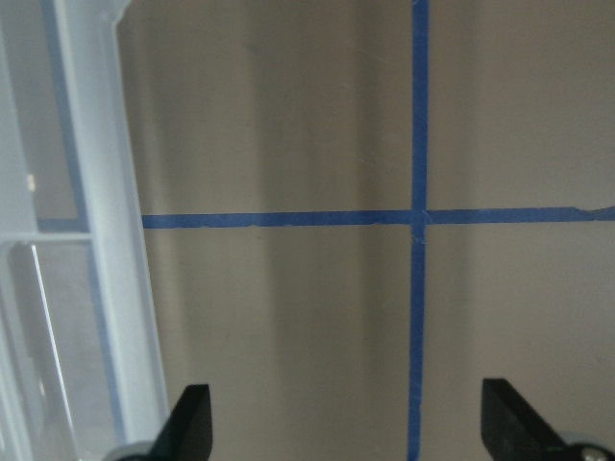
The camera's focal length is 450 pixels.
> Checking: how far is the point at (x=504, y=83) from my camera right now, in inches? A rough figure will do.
Approximately 11 in.
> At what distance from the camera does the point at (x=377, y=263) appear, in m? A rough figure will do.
Its depth is about 0.32 m.
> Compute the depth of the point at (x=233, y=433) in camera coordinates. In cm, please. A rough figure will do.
That's 36 cm.
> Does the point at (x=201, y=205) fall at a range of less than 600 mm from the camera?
yes
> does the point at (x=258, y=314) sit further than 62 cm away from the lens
no
